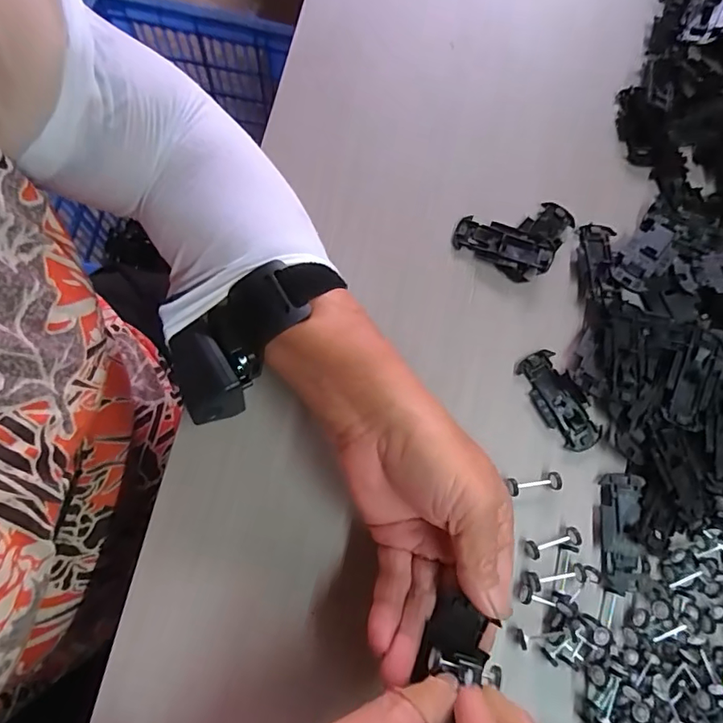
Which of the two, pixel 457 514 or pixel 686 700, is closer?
pixel 457 514

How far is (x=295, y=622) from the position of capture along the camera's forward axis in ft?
0.882

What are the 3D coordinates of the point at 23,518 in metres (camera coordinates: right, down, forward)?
(-0.160, 0.074, 0.231)

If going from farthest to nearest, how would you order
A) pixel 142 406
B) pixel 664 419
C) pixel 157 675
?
pixel 142 406 > pixel 664 419 > pixel 157 675

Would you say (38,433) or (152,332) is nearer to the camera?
(38,433)

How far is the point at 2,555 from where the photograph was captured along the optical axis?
0.218m

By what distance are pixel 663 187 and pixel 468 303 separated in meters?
0.170

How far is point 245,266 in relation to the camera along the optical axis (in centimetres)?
25.6

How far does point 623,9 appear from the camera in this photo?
1.347 feet

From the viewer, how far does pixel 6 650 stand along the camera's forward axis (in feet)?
0.733

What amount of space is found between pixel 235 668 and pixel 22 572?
4.69 inches

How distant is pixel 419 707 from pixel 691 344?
262 mm

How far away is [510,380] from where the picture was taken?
31.6 centimetres

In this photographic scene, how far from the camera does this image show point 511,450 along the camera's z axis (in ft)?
1.000

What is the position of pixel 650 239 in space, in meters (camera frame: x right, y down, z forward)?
(0.193, -0.081, 0.336)

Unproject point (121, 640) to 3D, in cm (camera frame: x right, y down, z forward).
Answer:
(-13.3, 15.5, 27.0)

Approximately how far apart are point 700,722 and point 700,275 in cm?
25.8

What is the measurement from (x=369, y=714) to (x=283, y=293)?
0.188 metres

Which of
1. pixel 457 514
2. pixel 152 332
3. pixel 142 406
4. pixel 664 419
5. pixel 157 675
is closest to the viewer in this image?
pixel 457 514

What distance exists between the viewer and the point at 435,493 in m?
0.218

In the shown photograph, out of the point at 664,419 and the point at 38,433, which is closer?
the point at 38,433

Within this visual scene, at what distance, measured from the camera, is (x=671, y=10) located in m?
0.394

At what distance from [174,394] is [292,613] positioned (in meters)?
0.233
